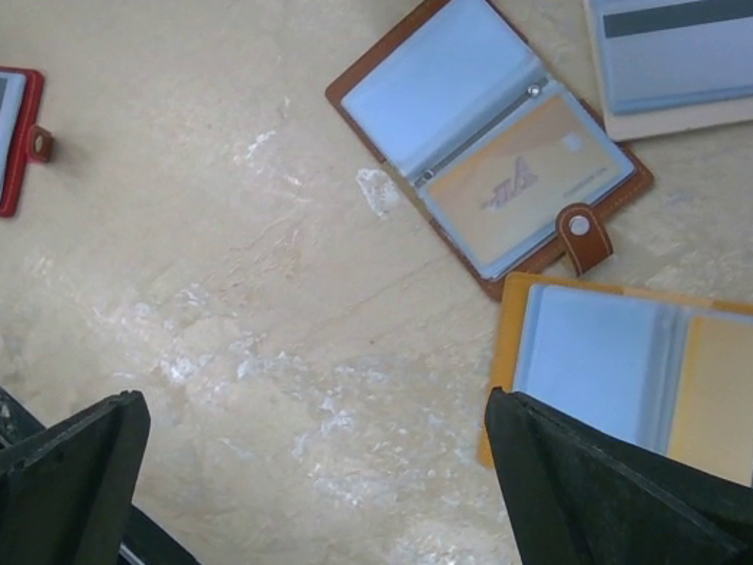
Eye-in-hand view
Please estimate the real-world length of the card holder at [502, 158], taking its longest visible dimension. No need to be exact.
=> ~172 millimeters
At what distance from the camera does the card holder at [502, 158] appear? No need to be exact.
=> ~334 millimeters
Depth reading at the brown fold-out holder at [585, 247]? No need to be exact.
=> ~308 millimeters
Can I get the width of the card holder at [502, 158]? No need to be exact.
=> ~99 millimeters
